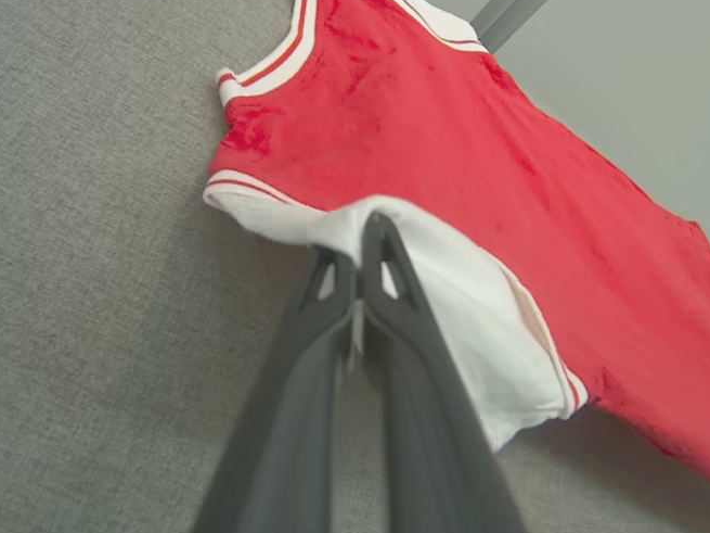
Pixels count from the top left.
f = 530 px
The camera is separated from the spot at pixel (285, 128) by 23.2 cm.
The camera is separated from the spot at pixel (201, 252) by 19.2 cm.
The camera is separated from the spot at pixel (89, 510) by 14.8 cm.
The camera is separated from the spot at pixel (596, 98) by 79.9 cm.
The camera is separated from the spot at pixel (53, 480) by 14.6 cm.
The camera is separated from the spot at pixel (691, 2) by 66.8 cm.
